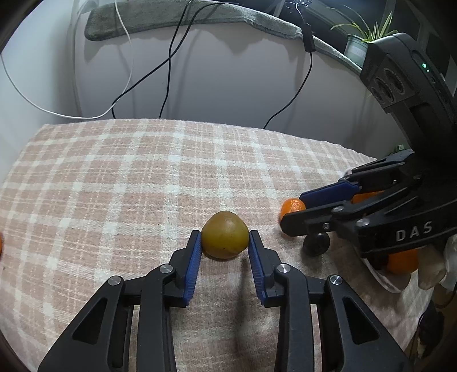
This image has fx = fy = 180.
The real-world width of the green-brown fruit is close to 3.3 cm.
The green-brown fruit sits 10.6 cm from the camera.
